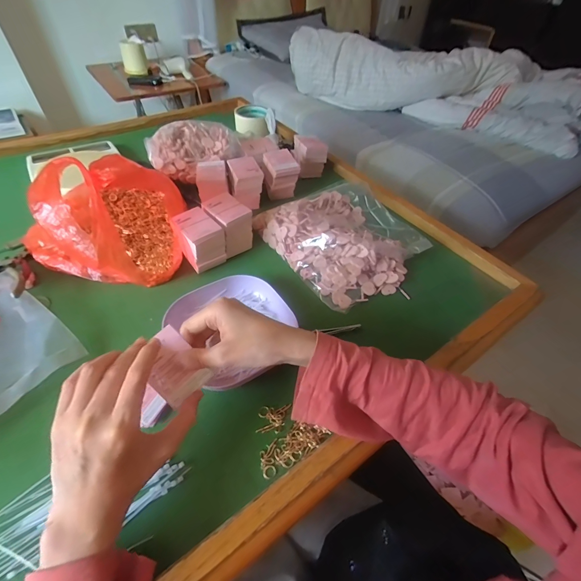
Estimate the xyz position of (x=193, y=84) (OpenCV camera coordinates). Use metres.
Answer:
(-0.461, -0.981, 1.493)

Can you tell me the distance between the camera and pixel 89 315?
40.3cm

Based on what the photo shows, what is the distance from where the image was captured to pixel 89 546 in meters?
0.213

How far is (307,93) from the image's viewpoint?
1.334m

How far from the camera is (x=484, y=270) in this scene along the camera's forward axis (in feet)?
1.592

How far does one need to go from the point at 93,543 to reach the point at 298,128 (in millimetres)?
1355

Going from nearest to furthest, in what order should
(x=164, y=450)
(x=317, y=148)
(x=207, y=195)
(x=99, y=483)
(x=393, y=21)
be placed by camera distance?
(x=99, y=483), (x=164, y=450), (x=207, y=195), (x=317, y=148), (x=393, y=21)

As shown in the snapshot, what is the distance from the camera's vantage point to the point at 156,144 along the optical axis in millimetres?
545

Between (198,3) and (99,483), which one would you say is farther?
(198,3)

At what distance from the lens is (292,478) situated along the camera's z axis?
11.20 inches

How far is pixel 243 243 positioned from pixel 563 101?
50.30 inches

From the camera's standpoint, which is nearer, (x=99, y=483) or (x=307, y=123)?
(x=99, y=483)

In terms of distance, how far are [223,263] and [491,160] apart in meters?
1.061

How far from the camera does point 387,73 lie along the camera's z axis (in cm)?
115.6

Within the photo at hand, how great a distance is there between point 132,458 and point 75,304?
262mm

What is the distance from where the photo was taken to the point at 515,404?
0.288 m

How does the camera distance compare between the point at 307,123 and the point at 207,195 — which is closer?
the point at 207,195

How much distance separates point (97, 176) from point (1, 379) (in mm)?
237

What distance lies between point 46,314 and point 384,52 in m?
1.309

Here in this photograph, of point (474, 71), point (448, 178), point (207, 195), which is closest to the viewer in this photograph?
point (207, 195)

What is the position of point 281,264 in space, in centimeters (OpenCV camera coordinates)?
(-1.4, -4.0, 47.9)

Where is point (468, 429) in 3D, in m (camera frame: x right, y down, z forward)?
(0.164, 0.128, 0.288)

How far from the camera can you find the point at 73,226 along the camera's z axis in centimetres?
39.8
